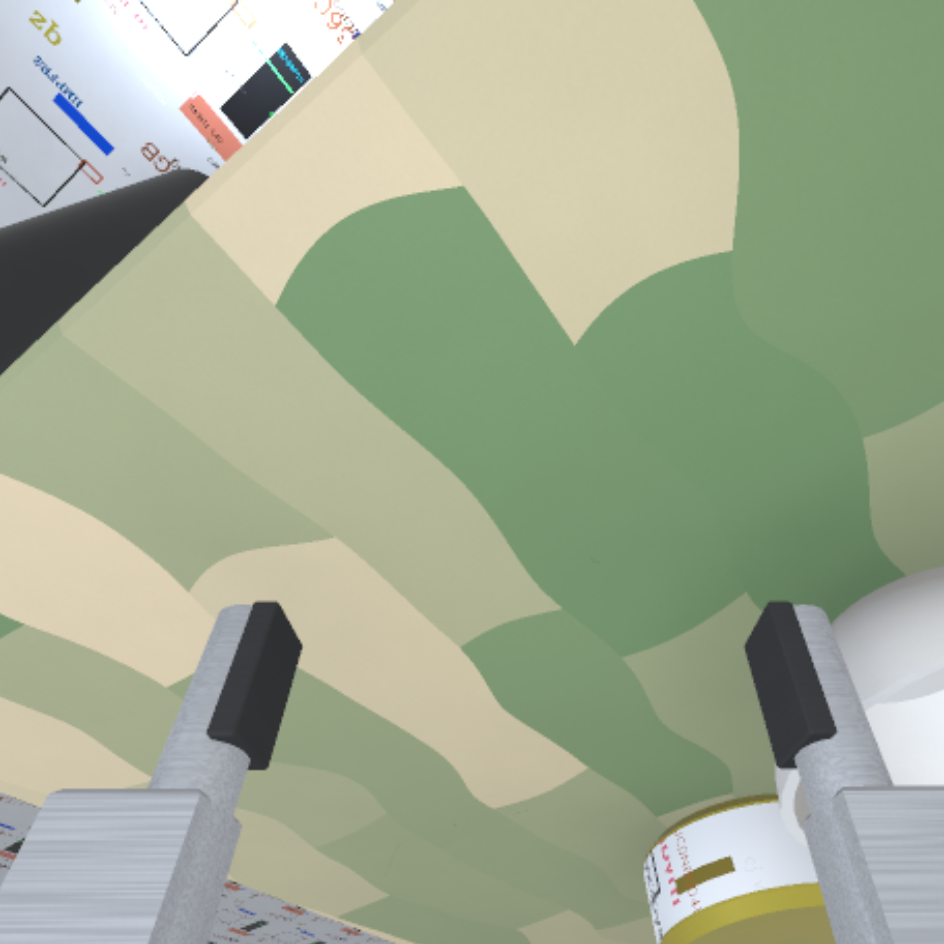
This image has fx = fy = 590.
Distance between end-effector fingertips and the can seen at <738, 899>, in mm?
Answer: 135 millimetres
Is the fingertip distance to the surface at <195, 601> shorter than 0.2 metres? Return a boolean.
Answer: true
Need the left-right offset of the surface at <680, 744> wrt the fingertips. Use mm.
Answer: right: 48 millimetres
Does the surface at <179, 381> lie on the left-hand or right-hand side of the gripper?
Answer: left
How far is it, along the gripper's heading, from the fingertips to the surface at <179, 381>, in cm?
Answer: 2.4 centimetres
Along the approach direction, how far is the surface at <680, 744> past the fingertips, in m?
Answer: 0.005 metres
